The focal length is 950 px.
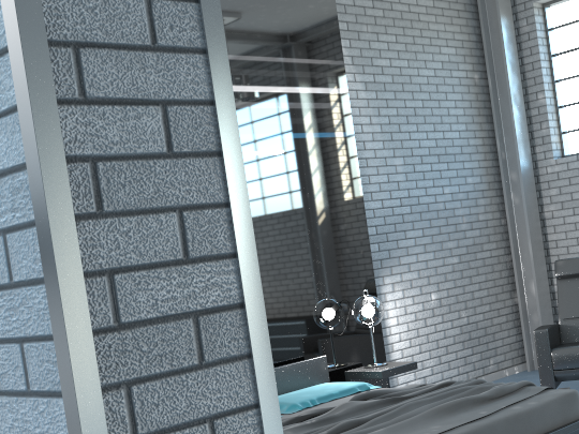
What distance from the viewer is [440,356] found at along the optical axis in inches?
329

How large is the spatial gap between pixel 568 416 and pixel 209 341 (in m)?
4.47

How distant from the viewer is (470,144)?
8.99 meters

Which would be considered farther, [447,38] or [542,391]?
[447,38]

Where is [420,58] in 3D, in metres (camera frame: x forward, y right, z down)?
(8.67, 1.19, -1.43)

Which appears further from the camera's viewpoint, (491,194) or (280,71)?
(491,194)

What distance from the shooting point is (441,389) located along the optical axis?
226 inches

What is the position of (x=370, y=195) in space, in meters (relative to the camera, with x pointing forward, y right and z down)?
(8.02, 0.68, -0.18)

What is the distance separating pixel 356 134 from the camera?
801 centimetres

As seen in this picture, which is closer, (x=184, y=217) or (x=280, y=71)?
(x=184, y=217)

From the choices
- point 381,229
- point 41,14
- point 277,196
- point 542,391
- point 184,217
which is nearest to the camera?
point 41,14

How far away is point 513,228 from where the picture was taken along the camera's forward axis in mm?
9098

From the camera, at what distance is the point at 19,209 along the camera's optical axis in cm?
123

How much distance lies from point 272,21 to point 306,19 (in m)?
0.35

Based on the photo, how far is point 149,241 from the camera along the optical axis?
126 centimetres

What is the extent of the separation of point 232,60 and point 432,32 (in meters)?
2.55

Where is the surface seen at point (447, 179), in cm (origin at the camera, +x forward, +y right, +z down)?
(871, 145, -35)

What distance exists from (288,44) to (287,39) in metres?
0.04

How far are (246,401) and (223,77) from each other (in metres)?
0.46

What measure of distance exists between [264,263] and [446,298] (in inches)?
88.2

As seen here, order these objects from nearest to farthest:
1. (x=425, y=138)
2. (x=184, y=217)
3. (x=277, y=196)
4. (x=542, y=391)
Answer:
(x=184, y=217)
(x=542, y=391)
(x=277, y=196)
(x=425, y=138)

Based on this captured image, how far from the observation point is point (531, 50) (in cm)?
911

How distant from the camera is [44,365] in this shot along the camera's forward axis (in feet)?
4.02
